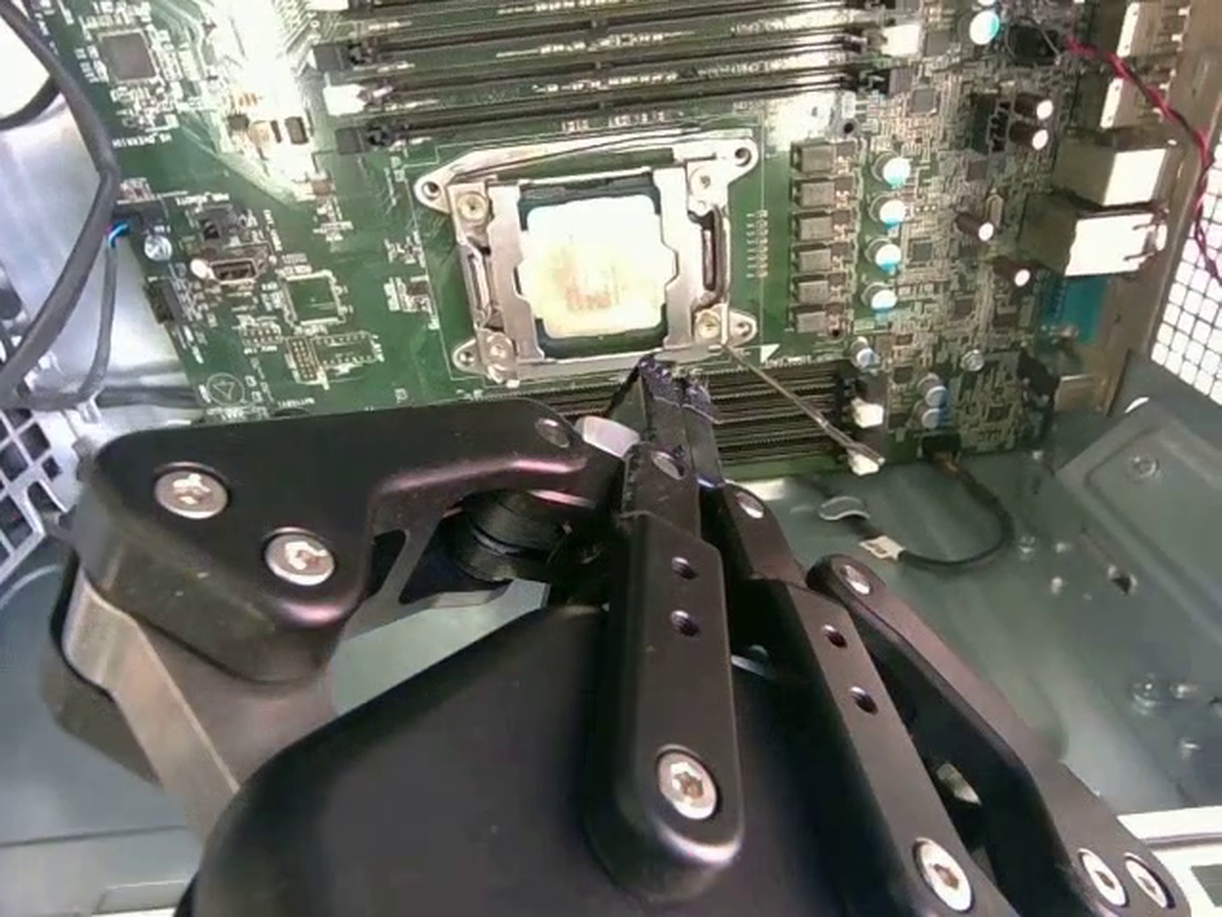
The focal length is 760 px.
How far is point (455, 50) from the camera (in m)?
0.205
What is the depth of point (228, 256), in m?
0.234
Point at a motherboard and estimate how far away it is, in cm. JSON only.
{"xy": [422, 201], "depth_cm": 22.7}
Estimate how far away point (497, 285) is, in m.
0.237
